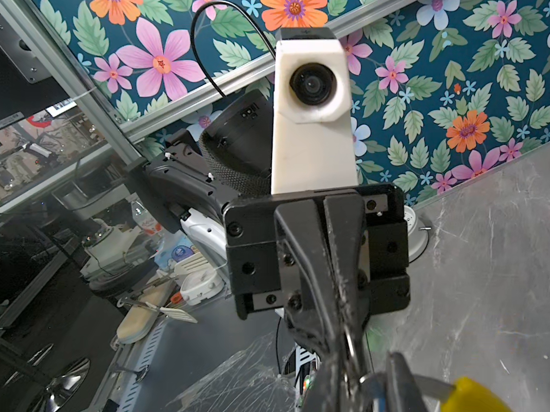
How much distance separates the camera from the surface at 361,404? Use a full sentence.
The surface at 361,404 lies at roughly 0.077 m from the camera.
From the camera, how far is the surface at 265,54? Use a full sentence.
Relative to the camera, the surface at 265,54 sits at a depth of 0.617 m.
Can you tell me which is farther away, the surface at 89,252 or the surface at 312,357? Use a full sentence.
In this photo, of the surface at 89,252 and the surface at 312,357, the more distant one is the surface at 89,252.
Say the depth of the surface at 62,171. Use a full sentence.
From the viewpoint of this photo, the surface at 62,171 is 0.826 m away.
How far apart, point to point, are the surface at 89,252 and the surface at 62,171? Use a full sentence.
The straight-line distance between the surface at 89,252 and the surface at 62,171 is 0.555 m.
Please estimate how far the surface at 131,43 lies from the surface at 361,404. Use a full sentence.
The segment joining the surface at 131,43 and the surface at 361,404 has a length of 0.693 m.
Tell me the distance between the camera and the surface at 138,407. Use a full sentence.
The camera's distance to the surface at 138,407 comes out to 0.713 m.
